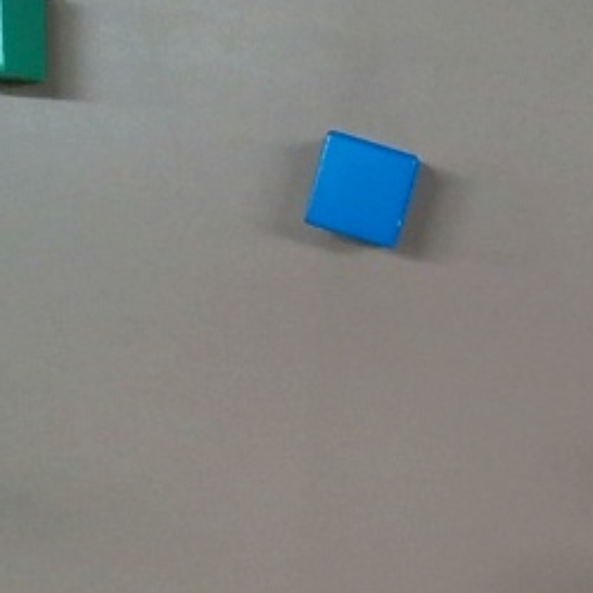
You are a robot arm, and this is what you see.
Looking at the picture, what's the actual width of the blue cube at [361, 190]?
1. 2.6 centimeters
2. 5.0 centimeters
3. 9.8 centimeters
2.
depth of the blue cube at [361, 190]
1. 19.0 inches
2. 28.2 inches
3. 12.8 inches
1.
